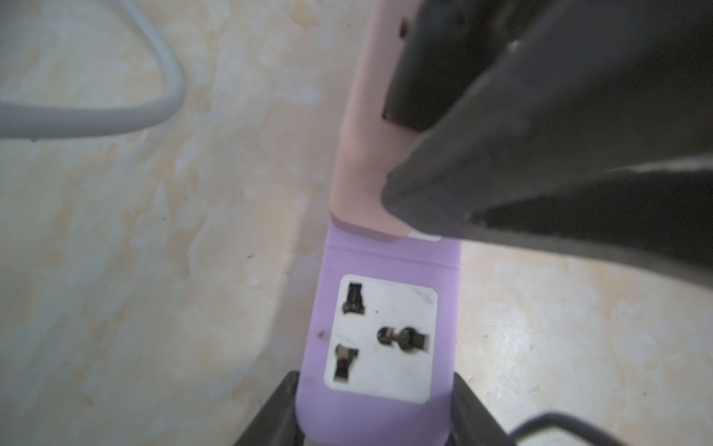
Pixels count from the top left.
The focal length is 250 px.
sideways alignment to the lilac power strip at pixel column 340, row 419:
Left: 0.2 inches.
